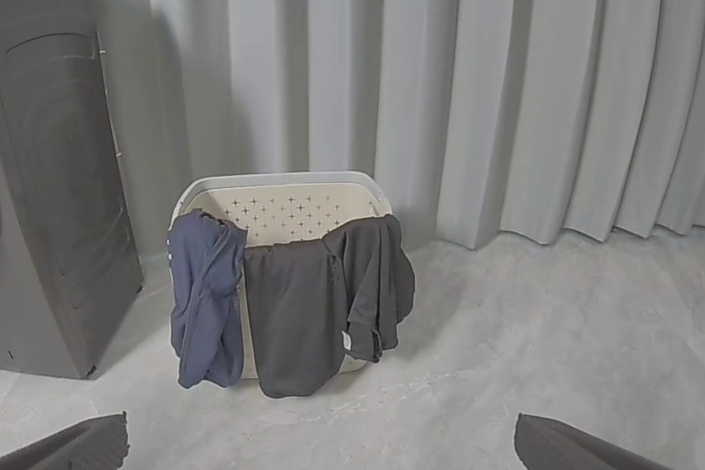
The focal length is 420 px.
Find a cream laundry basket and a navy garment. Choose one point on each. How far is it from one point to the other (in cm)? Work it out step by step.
Cream laundry basket: pixel (280, 208), depth ≈ 91.5 cm
Navy garment: pixel (205, 247), depth ≈ 63.0 cm
Offset across the image ≈ 11.2 cm
Depth offset = 91.5 - 63.0 = 28.5 cm
Total distance = √(offset across the image² + depth offset²) = √(11.2² + 28.5²) = 30.6 cm
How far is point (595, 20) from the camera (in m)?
0.935
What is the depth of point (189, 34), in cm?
96.7
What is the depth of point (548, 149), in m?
1.130
